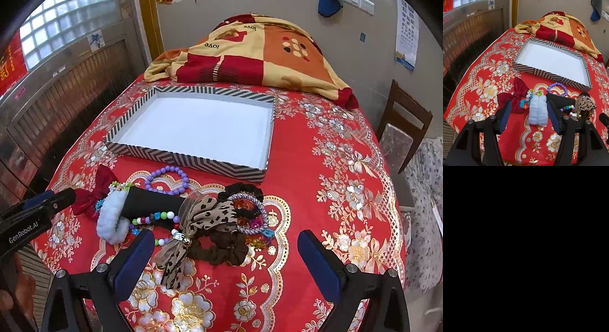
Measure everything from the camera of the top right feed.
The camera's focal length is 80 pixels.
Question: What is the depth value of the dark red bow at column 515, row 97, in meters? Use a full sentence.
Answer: The depth of the dark red bow at column 515, row 97 is 0.216 m.

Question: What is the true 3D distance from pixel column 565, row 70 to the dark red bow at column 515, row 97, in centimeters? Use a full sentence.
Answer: The direct distance between pixel column 565, row 70 and the dark red bow at column 515, row 97 works out to 24.3 cm.

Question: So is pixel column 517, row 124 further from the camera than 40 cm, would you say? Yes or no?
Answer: No.

